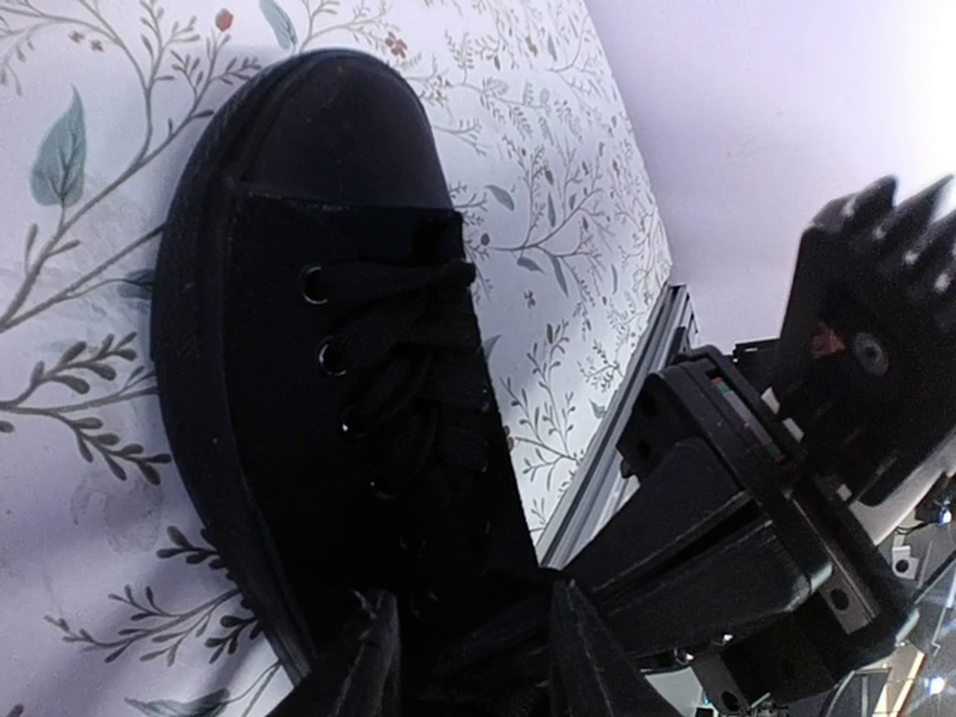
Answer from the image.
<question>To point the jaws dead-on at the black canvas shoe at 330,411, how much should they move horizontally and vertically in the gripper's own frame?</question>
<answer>The gripper should go 0.031 m to the left and 0.030 m up.</answer>
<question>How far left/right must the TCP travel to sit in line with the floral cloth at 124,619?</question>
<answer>It's 0.079 m to the left.</answer>
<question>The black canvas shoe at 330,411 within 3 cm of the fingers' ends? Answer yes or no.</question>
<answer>no</answer>
